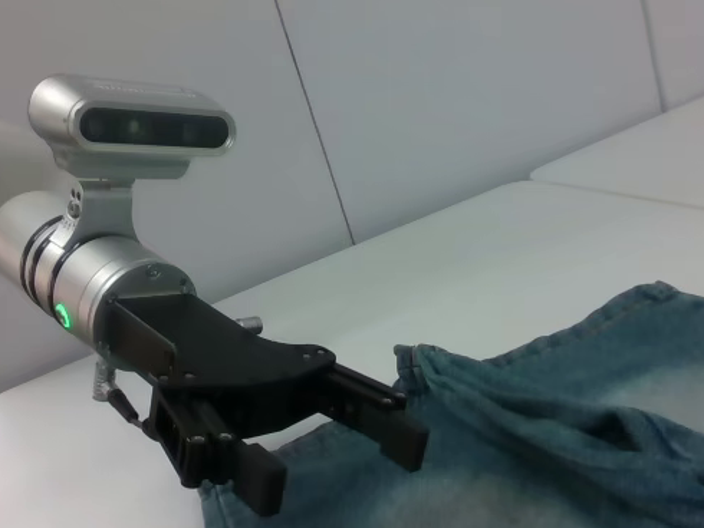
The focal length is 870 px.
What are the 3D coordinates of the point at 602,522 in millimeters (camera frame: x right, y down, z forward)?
(109, 114, 386)

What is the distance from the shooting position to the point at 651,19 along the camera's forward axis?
0.966 meters

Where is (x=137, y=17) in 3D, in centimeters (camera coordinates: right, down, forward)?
(-19.8, -22.7, 80.2)

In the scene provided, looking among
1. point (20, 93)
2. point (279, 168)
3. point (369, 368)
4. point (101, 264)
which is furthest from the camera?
point (279, 168)

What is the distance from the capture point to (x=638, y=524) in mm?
373

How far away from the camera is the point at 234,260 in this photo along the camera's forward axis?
2.940 feet

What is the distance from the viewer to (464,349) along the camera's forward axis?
1.963 ft

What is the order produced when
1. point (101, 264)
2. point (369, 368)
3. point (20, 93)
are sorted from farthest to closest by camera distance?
1. point (20, 93)
2. point (369, 368)
3. point (101, 264)

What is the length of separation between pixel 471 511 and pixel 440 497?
22 millimetres

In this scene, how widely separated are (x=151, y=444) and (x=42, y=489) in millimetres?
79

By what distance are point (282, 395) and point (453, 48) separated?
638mm

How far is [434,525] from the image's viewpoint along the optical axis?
0.422m

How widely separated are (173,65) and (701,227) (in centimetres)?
48.7

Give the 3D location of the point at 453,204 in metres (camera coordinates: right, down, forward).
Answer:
(0.110, -0.065, 0.953)

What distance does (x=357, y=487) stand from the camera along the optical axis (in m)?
0.473

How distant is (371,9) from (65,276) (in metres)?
0.544

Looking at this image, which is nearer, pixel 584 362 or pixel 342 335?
pixel 584 362

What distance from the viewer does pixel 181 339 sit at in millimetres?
360

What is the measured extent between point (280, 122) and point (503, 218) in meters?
0.240

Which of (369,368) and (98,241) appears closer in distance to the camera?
(98,241)

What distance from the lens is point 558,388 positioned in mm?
508

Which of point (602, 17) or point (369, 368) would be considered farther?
point (602, 17)

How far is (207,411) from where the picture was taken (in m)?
0.320
